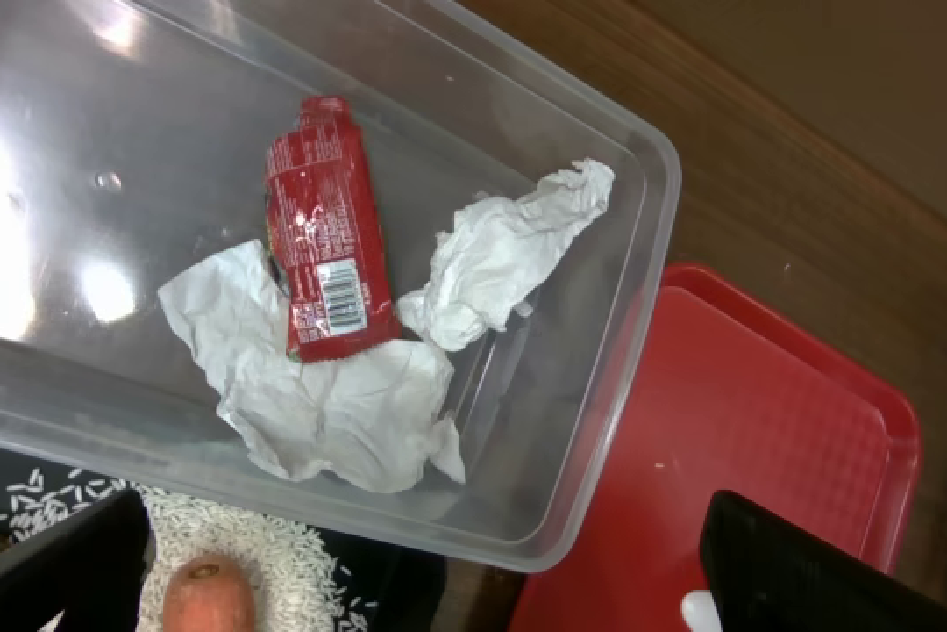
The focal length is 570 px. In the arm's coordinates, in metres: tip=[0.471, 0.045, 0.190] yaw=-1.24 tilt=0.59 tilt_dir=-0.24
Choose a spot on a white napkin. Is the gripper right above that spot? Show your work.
White napkin: at (337, 415)
Going straight down, the gripper lands at: (299, 407)
Gap right in the image: about 0.018 m
Gap up in the image: about -0.005 m
Image right, in the arm's axes = (cos(yaw), sin(yaw)) = (cos(-1.24), sin(-1.24)) = (0.325, -0.946)
Image up, in the arm's axes = (-sin(yaw), cos(yaw)) = (0.946, 0.325)
Move = gap right * image right + gap up * image up = 0.018 * (0.325, -0.946) + (-0.005) * (0.946, 0.325) = (0.001, -0.019) m
Goal = tip + move = (0.471, 0.045) + (0.001, -0.019) = (0.472, 0.026) m
Distance to move = sqrt(0.001^2 + (-0.019)^2) = 0.019 m
Lined up (within 0.02 m)? 0.019 < 0.02, so yes
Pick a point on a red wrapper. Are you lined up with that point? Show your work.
Red wrapper: at (321, 220)
Going straight down, the gripper lands at: (299, 407)
Gap right in the image: about 0.008 m
Gap up in the image: about 0.081 m
Image right, in the arm's axes = (cos(yaw), sin(yaw)) = (cos(-1.24), sin(-1.24)) = (0.325, -0.946)
Image up, in the arm's axes = (-sin(yaw), cos(yaw)) = (0.946, 0.325)
Move = gap right * image right + gap up * image up = 0.008 * (0.325, -0.946) + 0.081 * (0.946, 0.325) = (0.079, 0.019) m
Goal = tip + move = (0.471, 0.045) + (0.079, 0.019) = (0.550, 0.064) m
Distance to move = sqrt(0.079^2 + 0.019^2) = 0.081 m
Lined up (within 0.02 m)? 0.081 >= 0.02, so no
